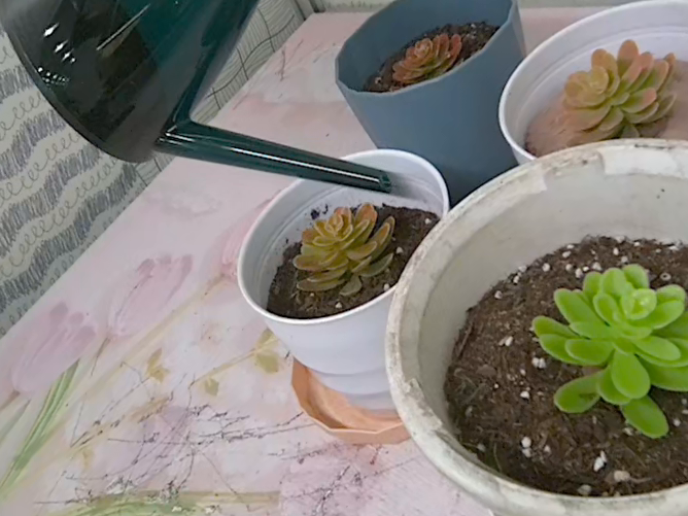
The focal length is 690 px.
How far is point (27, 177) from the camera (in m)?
0.780
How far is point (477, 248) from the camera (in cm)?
33.3
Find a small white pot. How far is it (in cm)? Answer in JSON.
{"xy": [338, 343], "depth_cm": 37.0}
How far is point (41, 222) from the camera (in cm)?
80.1
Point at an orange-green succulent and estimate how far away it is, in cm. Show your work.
Position in the image: (345, 244)
Edge pixels: (302, 242), (391, 255)
Size in pixels = sqrt((391 - 302)^2 + (255 - 242)^2) = 90 px
Actual size ≈ 5.5 cm
Distance from the camera = focal length * actual size / size in pixels = 690 * 5.5 / 90 = 42.2 cm
